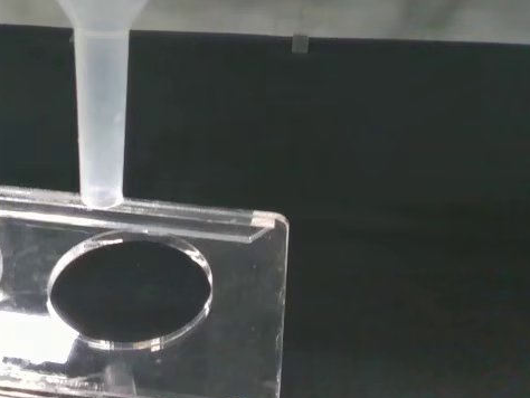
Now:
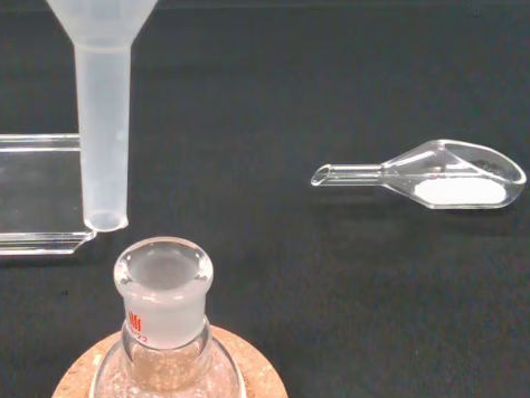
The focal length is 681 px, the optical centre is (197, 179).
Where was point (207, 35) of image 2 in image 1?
[372, 277]
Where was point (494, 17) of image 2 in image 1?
out of view
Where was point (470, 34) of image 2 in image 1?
out of view
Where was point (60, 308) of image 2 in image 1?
out of view
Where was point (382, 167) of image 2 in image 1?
out of view
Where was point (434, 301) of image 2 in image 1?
out of view
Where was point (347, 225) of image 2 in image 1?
out of view
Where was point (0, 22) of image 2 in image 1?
hidden
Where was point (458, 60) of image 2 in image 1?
out of view
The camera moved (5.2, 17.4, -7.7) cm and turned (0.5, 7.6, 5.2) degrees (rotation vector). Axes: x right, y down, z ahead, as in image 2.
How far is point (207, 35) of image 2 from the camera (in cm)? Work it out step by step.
In image 1: (372, 277)
Lens distortion: small
Corrected for the turn = (372, 277) rotated by (-0.5, -7.6, -5.2) degrees = (287, 269)
Shift in y = 269 - 35 = 234 px
Pixels from centre = 269 - 179 = 90 px
Depth = (focal length * move down - pixels from centre * move ahead) / shift = (681 * 17.4 - 90 * (-7.7)) / 234 = (11849.4 - (-693)) / 234 = 12542.4 / 234 = 53.6 cm
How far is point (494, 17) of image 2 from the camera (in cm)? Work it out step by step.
In image 1: out of view, so can't triangulate
Estimated depth ≈ 56.2 cm
